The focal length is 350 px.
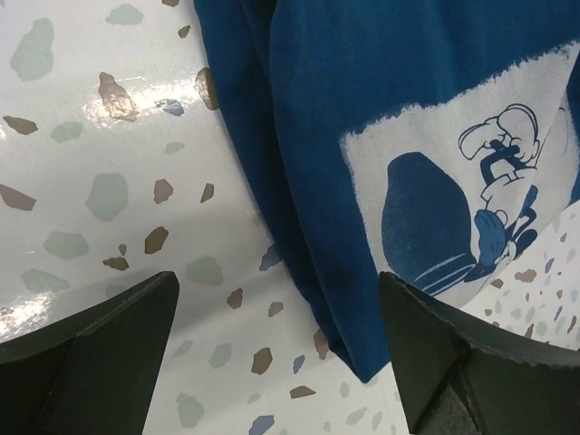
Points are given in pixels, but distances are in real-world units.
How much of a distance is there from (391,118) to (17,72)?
0.156m

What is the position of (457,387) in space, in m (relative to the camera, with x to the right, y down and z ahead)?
(0.036, 0.037, 0.078)

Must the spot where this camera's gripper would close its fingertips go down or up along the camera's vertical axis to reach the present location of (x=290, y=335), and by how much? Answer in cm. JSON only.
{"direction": "down", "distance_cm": 4.2}

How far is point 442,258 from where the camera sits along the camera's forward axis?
18.4 centimetres

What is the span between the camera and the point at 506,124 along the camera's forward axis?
198 mm

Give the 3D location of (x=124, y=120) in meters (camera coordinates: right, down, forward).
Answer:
(-0.072, -0.042, 0.148)

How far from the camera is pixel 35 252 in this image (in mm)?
142

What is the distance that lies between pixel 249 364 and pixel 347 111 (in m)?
0.142

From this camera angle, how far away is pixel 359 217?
0.538 feet

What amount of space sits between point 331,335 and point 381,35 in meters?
0.159

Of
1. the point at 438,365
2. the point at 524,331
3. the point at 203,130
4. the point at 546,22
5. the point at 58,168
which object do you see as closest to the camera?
the point at 438,365

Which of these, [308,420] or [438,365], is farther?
[308,420]

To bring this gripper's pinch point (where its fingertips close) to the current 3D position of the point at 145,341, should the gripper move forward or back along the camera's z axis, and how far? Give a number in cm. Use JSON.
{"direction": "back", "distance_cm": 3.3}

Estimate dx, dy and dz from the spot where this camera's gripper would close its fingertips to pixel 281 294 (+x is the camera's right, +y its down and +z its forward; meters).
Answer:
(0.000, 0.016, 0.047)

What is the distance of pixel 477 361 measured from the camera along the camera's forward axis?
0.229ft

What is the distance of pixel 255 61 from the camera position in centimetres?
15.7

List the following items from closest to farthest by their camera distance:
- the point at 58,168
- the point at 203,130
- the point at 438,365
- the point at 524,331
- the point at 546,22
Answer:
the point at 438,365
the point at 58,168
the point at 203,130
the point at 546,22
the point at 524,331

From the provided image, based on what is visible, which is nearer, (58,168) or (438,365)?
(438,365)

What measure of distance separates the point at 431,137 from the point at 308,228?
8.3cm

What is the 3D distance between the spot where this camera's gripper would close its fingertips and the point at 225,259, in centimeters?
4.1

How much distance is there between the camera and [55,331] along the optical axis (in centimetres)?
8.5

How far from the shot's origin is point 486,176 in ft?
0.647

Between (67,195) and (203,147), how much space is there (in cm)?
6.0

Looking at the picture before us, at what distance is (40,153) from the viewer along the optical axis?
137 millimetres

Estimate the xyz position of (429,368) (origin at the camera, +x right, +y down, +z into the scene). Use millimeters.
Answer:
(36, 40, 94)

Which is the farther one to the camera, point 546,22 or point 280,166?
point 546,22

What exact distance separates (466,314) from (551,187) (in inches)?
7.05
